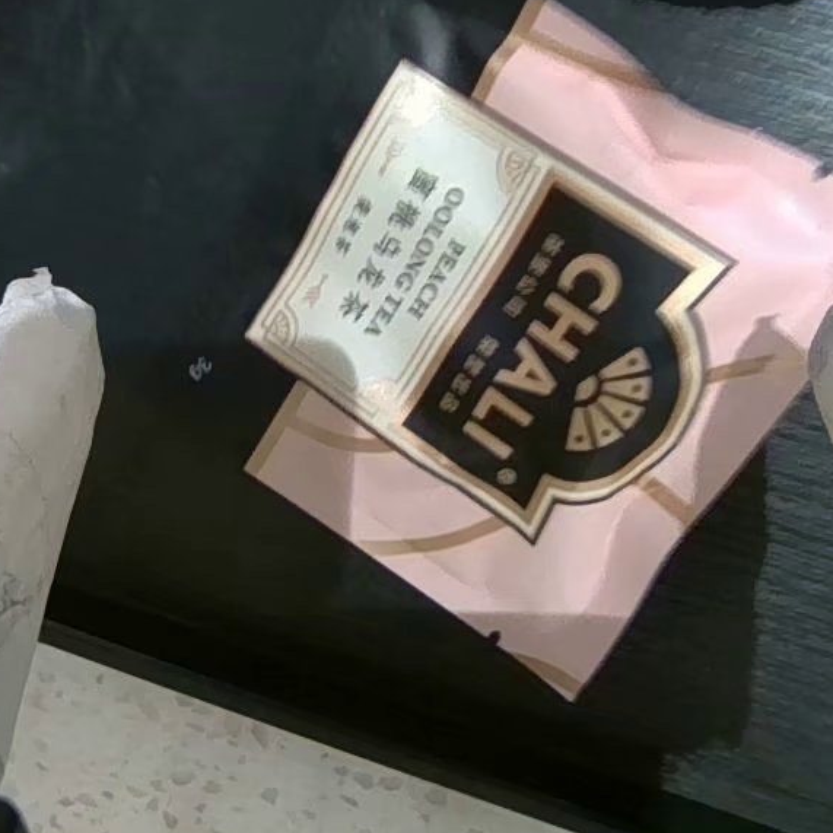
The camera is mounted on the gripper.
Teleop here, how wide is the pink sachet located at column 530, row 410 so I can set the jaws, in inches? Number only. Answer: 3.0
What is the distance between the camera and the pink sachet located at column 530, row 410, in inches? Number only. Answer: 5.8
